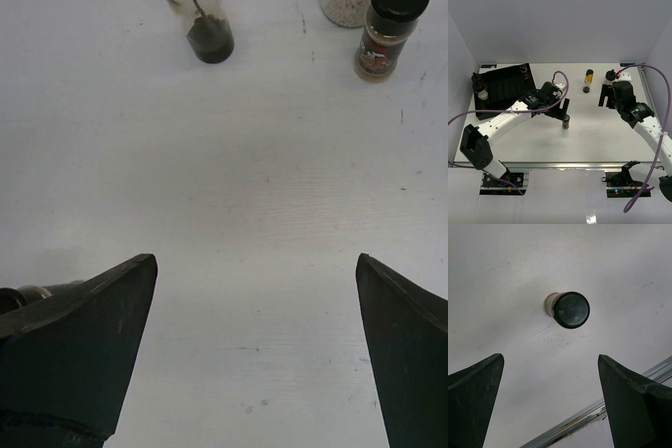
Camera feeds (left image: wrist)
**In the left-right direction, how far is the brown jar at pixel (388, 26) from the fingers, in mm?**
91 millimetres right.

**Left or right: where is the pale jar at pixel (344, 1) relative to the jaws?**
Right.

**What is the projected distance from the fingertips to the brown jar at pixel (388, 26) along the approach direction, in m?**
0.207 metres along the approach axis.

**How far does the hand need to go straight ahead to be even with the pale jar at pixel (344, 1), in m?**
0.291 metres forward.

